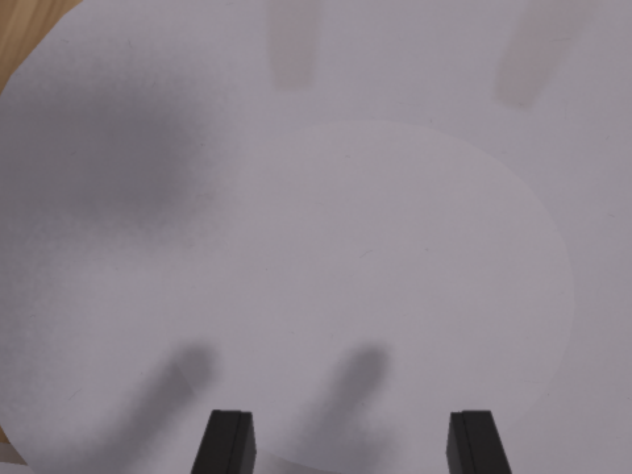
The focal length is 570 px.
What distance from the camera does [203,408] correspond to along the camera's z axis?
0.561 ft

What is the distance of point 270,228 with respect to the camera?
5.72 inches

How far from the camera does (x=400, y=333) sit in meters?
0.155

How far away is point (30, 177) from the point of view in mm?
129

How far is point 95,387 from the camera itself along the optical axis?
0.160 m

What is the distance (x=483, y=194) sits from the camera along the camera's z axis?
137 millimetres

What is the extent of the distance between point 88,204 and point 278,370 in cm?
6.7

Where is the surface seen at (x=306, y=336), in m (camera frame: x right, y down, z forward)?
(-0.003, 0.027, 0.158)

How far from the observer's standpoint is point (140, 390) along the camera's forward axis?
0.540 feet

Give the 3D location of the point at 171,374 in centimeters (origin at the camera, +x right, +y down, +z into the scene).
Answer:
(-4.1, 3.9, 16.6)

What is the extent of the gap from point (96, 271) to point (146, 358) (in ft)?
0.099

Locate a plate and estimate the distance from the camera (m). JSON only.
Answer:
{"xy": [370, 237], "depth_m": 0.144}

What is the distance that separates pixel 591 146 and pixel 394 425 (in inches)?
3.78

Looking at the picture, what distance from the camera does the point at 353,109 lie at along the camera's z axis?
5.12 inches

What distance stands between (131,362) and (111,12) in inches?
3.67
